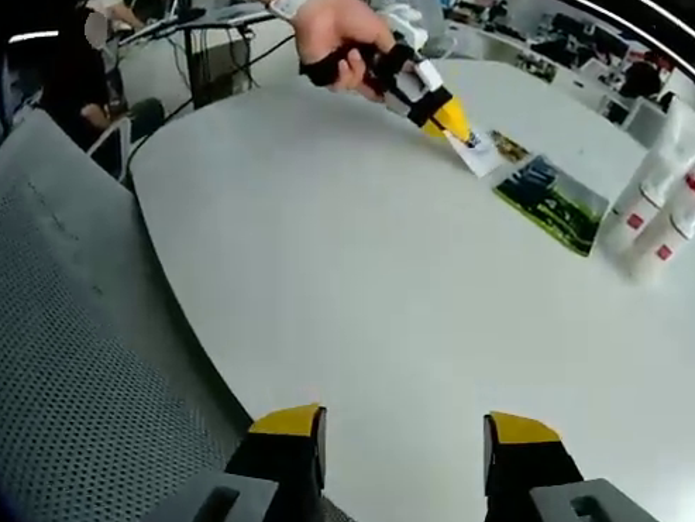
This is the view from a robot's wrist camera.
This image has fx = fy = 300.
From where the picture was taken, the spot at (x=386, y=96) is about 27.5 cm away.
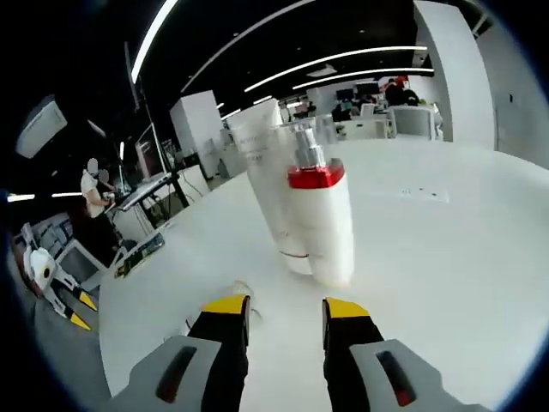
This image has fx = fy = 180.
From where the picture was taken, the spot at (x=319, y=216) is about 13.1 cm away.
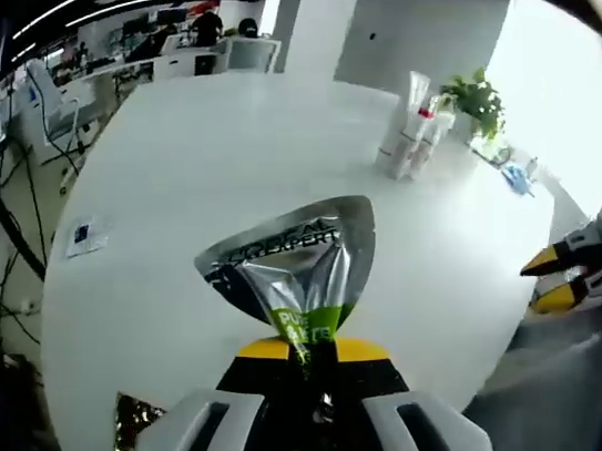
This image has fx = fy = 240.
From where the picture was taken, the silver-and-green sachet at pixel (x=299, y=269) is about 10.5 cm away.
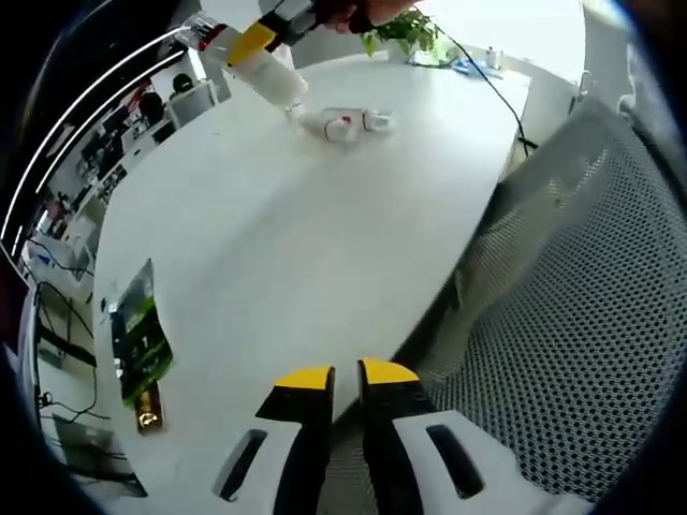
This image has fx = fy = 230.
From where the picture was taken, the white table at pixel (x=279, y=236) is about 20.0 cm away.
